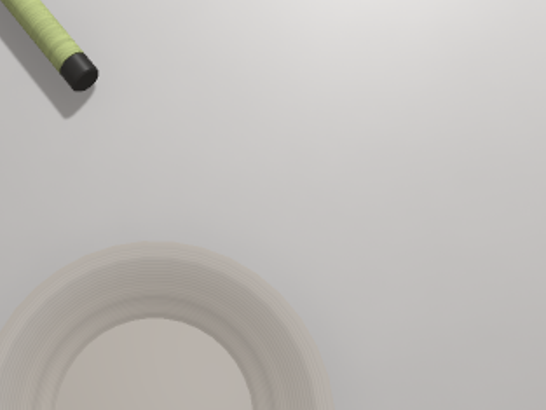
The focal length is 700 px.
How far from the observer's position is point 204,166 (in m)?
0.383

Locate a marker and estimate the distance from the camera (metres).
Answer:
(28, 11), 0.384 metres

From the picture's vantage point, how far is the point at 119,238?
14.53 inches

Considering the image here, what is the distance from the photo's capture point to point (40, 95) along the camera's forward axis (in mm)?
390

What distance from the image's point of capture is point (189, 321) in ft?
1.162

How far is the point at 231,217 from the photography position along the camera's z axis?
0.376 m
